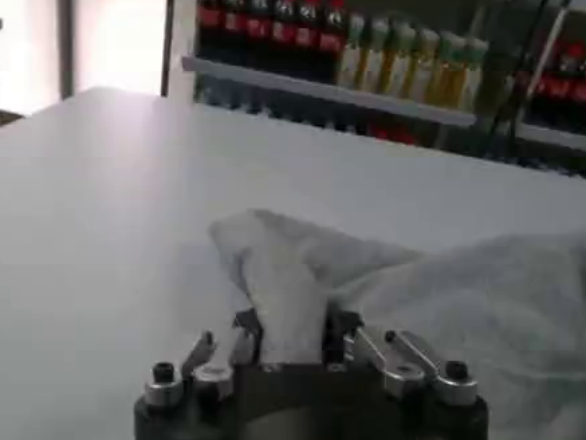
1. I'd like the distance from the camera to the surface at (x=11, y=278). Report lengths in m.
about 0.204 m
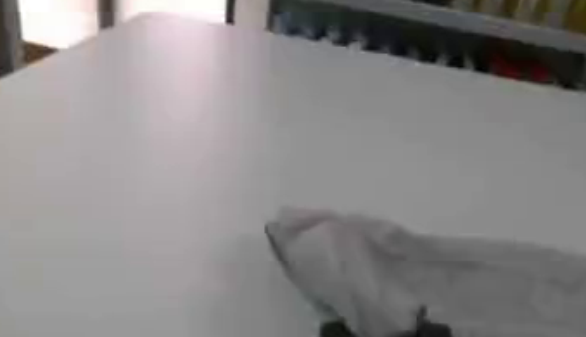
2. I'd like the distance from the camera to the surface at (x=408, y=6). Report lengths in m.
about 1.287 m
